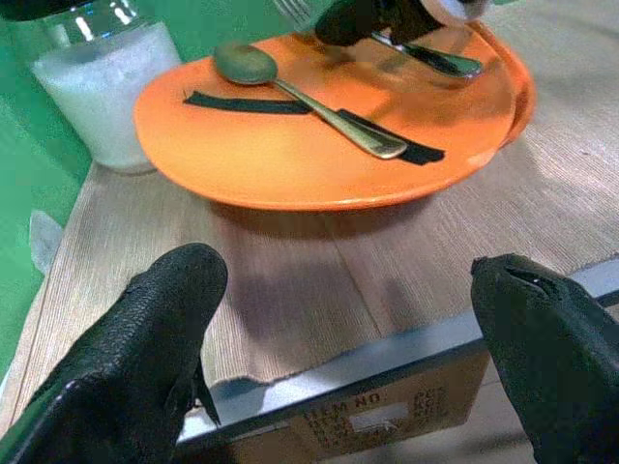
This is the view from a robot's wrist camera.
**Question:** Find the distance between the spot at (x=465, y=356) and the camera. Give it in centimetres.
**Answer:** Around 19 centimetres.

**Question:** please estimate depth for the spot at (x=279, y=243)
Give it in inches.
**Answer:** Around 10 inches.

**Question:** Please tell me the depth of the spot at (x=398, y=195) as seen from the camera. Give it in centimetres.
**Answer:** Around 16 centimetres.

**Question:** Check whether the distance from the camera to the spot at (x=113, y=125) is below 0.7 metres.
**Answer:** Yes.

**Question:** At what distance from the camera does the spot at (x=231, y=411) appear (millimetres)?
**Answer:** Around 184 millimetres.

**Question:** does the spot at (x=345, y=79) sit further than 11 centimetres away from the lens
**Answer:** Yes.

